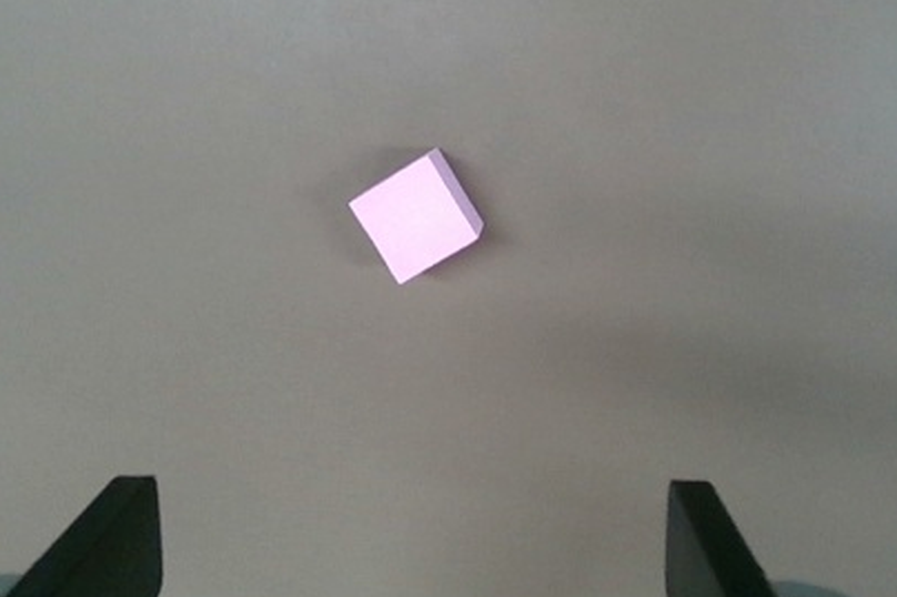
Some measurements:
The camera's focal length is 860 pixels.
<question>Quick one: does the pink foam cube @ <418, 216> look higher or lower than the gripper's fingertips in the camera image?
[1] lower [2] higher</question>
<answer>[2]</answer>
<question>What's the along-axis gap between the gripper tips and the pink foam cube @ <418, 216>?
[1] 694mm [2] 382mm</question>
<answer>[2]</answer>
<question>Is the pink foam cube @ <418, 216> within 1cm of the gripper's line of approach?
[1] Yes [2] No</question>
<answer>[2]</answer>
